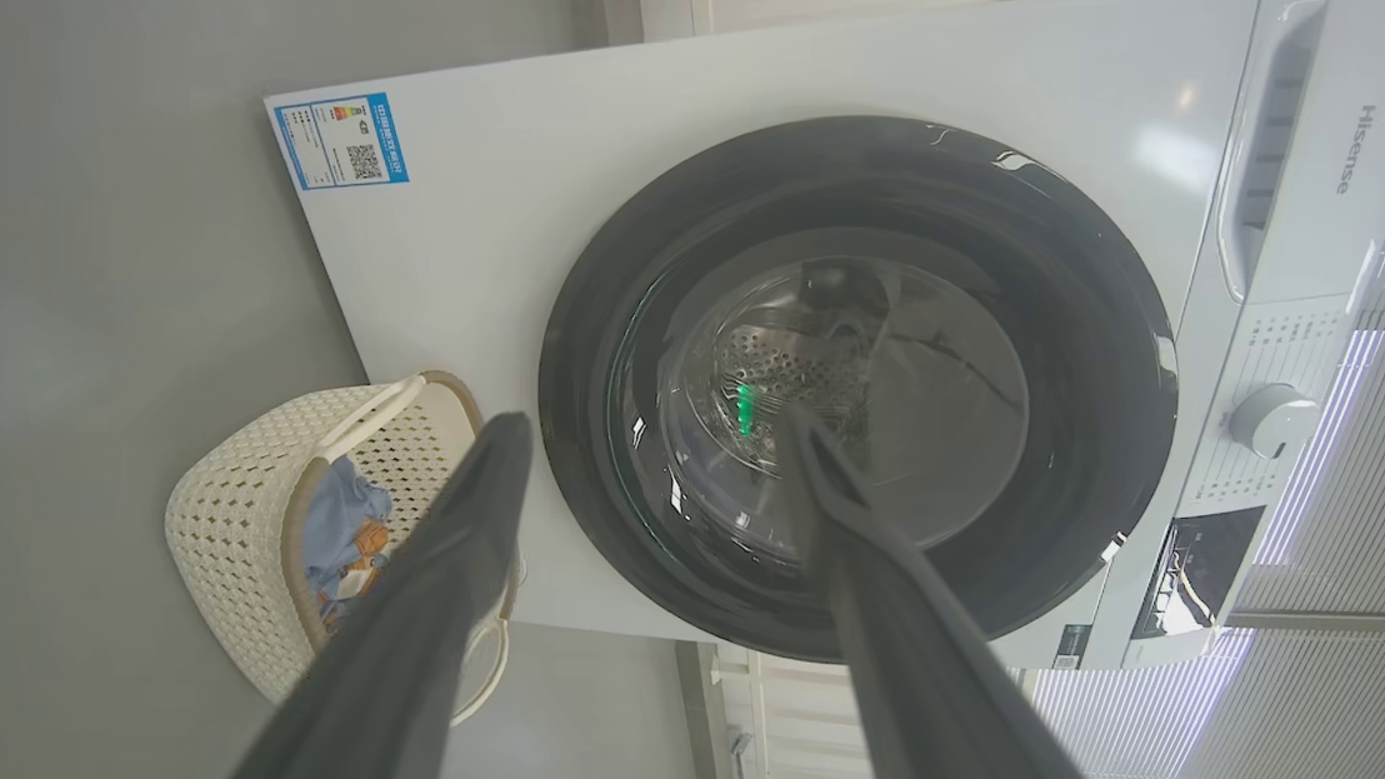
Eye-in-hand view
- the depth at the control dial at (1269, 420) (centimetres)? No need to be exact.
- 44 centimetres from the camera.
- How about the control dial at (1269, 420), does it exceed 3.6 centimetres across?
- Yep
